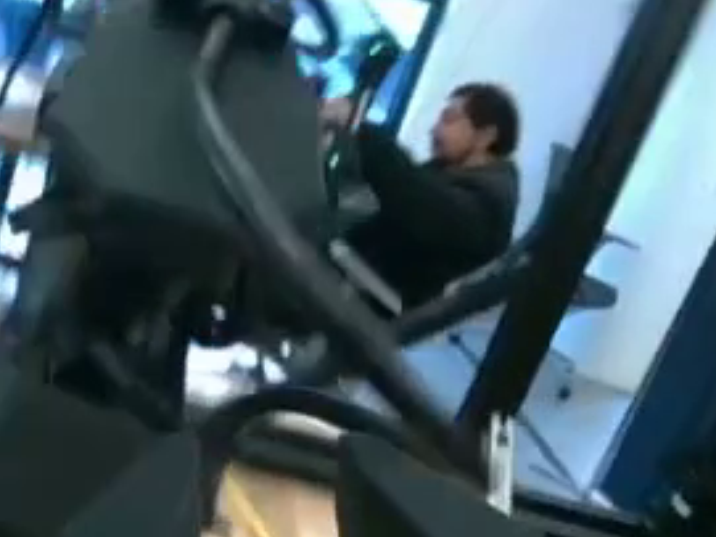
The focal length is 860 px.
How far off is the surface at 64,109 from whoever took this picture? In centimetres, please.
~19.1 centimetres
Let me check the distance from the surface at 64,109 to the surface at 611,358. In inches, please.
~170.4 inches
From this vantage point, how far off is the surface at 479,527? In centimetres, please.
~8.0 centimetres
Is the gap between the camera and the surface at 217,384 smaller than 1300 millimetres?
yes
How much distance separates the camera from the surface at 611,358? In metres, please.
~4.312 metres
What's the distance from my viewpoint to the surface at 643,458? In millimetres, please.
~3215 millimetres
